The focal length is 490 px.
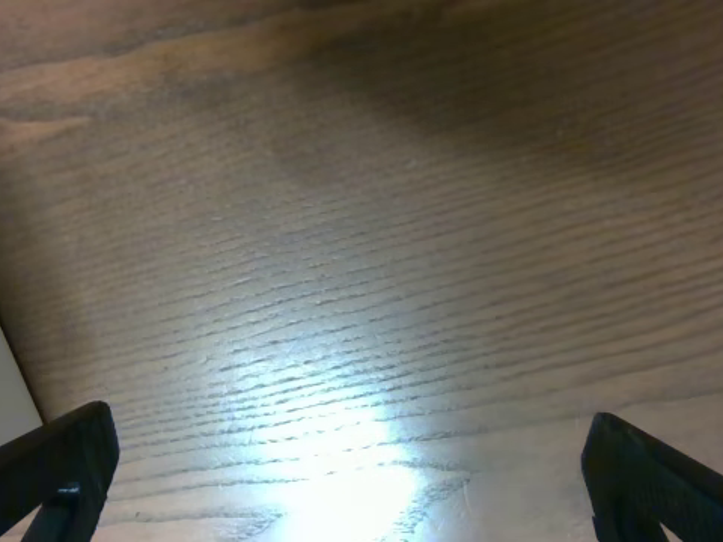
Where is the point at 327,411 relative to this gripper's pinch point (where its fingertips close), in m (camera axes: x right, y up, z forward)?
(-0.011, -0.025, 0.110)

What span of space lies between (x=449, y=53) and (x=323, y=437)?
0.160m

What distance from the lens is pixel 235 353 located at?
0.660 ft

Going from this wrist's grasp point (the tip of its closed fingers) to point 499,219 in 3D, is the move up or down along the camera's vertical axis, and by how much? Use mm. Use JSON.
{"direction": "up", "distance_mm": 54}

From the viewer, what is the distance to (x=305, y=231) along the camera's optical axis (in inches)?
7.51

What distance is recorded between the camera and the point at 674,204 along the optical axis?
185 millimetres

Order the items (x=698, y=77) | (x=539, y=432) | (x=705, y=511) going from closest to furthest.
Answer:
1. (x=705, y=511)
2. (x=698, y=77)
3. (x=539, y=432)

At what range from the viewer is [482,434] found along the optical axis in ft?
0.674

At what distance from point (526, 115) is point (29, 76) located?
188 millimetres

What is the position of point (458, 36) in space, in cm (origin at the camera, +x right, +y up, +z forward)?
(3.5, 8.4, 17.6)

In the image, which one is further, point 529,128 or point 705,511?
point 529,128

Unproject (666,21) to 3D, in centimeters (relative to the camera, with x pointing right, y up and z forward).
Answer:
(10.7, 8.8, 17.3)

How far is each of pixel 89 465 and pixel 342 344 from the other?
0.393 feet

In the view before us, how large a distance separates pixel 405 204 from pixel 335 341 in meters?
0.062

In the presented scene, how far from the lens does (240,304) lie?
197mm

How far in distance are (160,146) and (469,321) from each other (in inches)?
5.46

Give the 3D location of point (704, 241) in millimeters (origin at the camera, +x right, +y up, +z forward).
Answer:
(130, 11, 188)

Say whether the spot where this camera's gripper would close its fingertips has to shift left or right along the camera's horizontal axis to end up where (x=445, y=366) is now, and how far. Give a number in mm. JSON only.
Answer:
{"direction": "right", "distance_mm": 37}

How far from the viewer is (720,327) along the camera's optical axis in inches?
7.64

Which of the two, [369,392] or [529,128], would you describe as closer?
[529,128]

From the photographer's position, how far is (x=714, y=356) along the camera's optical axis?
0.196 meters

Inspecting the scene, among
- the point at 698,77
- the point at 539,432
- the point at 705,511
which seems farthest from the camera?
the point at 539,432

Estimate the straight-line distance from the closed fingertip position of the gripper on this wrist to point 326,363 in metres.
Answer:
0.107

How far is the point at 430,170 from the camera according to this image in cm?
18.5

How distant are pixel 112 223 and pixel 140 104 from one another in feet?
0.158

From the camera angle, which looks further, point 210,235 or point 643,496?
point 210,235

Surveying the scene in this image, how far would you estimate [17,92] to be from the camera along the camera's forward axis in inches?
7.19
